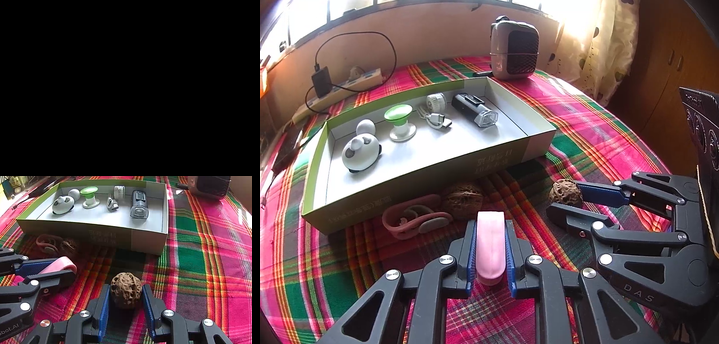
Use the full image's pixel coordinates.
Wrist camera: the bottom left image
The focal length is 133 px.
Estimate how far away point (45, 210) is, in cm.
23.4
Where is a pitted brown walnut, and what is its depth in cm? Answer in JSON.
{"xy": [125, 290], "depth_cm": 10.3}
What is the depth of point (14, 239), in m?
0.19
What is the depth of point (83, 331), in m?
0.07
